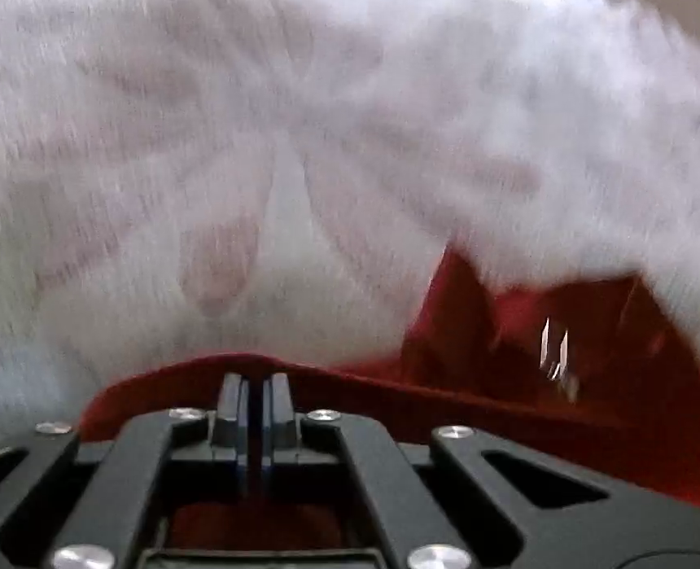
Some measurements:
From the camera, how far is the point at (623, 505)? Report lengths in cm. 7.3 cm
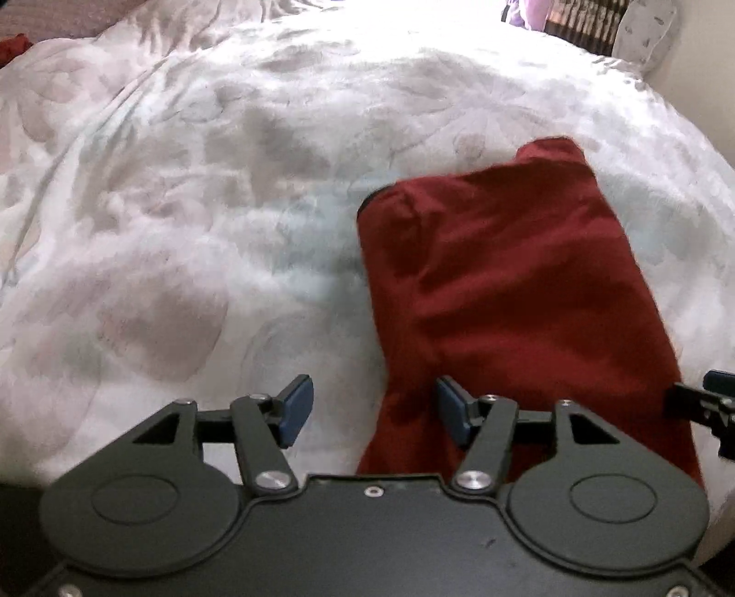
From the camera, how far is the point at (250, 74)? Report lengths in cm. 42.0 cm
